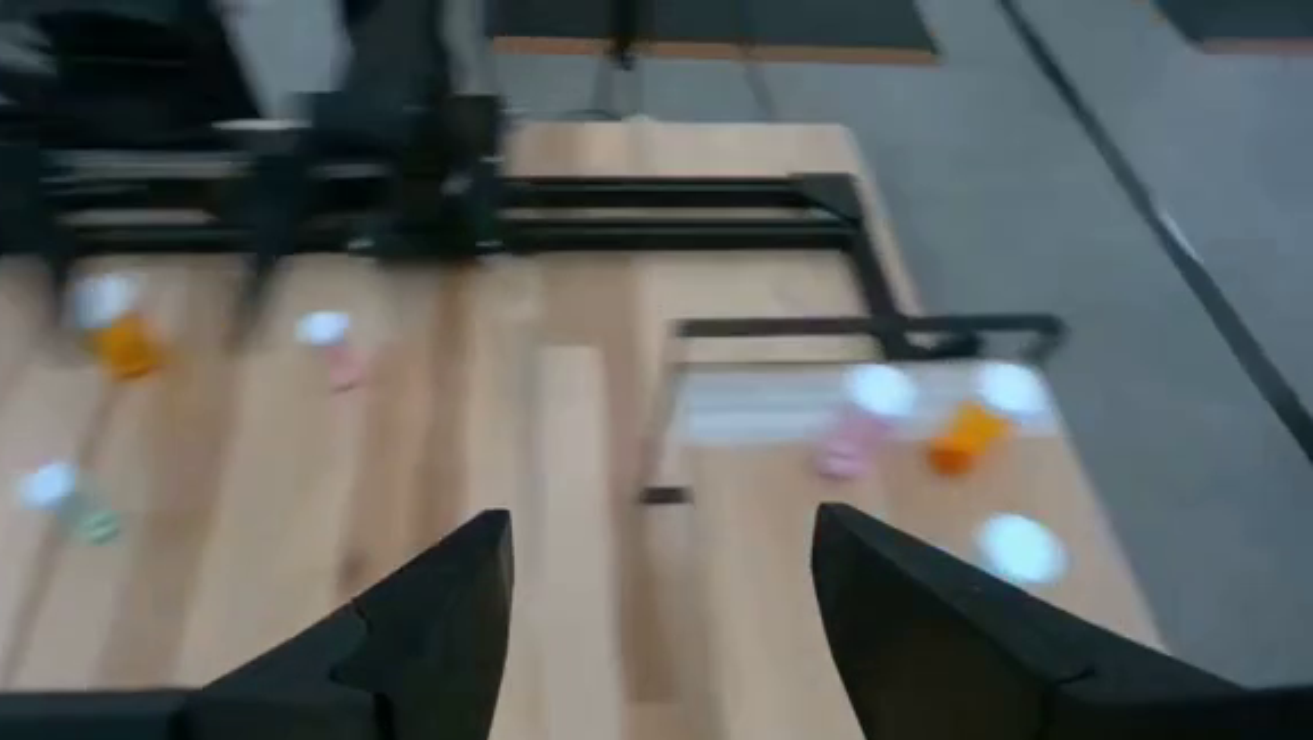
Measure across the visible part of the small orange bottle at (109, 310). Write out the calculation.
Real size ≈ 7.4 cm
Edge pixels: (97, 276), (132, 375)
Apparent size = √((132 − 97)² + (375 − 276)²) = 105 px
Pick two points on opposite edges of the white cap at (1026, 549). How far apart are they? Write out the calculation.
Real size ≈ 3.1 cm
Edge pixels: (979, 549), (1063, 549)
Apparent size = 1063 − 979 = 84 px
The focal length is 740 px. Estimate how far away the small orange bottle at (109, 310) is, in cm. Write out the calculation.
Distance from the camera = focal length × real size / apparent size = 740 × 7.4 / 105 = 52.2 cm
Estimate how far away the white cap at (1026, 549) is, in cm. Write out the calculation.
Distance from the camera = focal length × real size / apparent size = 740 × 3.1 / 84 = 27.3 cm
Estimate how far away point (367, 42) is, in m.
0.488
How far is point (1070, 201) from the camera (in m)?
1.972
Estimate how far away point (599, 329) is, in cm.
59.1
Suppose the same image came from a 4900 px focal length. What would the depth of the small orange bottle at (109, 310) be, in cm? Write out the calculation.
Distance from the camera = focal length × real size / apparent size = 4900 × 7.4 / 105 = 345.3 cm
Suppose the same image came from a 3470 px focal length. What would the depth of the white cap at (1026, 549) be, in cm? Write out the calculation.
Distance from the camera = focal length × real size / apparent size = 3470 × 3.1 / 84 = 128.1 cm
